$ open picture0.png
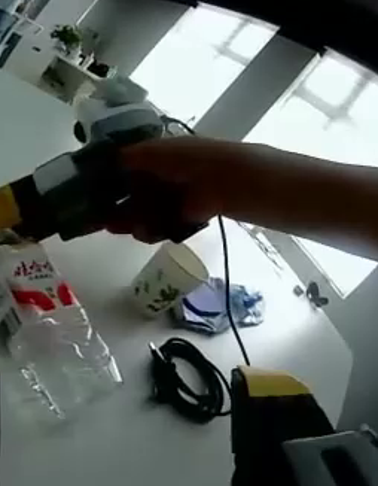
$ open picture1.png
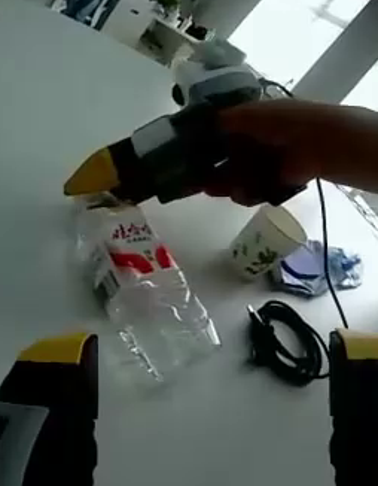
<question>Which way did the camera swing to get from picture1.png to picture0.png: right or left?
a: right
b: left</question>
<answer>a</answer>
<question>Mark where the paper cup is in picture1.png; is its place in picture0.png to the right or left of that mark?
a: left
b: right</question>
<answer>a</answer>
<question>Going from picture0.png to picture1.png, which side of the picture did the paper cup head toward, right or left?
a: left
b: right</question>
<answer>b</answer>
